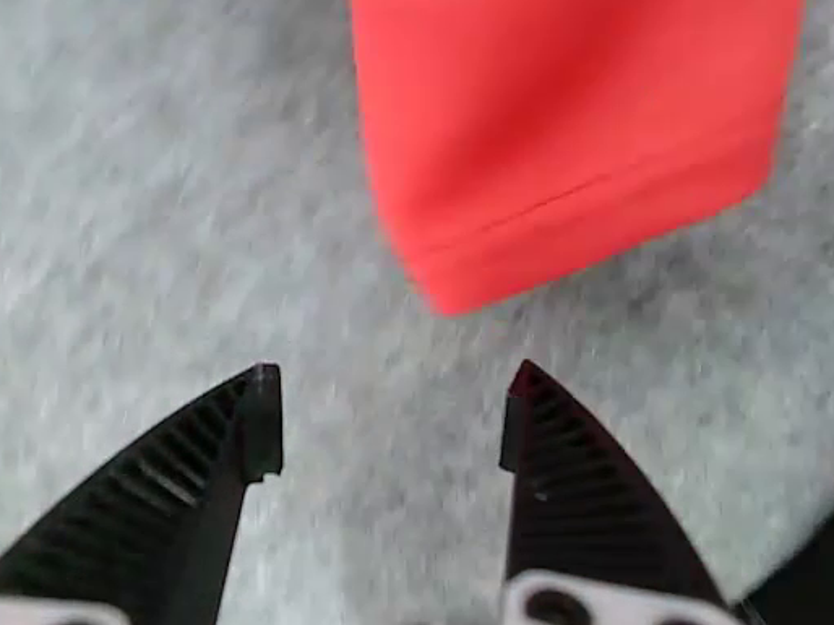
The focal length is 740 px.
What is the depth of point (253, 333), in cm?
19.2
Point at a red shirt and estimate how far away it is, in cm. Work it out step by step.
Location: (570, 91)
Endpoints: (359, 96), (786, 96)
Size in the image = 786 − 359 = 427 px
Actual size ≈ 9.2 cm
Depth = focal length × actual size ÷ size in the image = 740 × 9.2 ÷ 427 = 15.9 cm
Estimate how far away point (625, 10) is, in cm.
15.6
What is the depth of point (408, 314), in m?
0.19
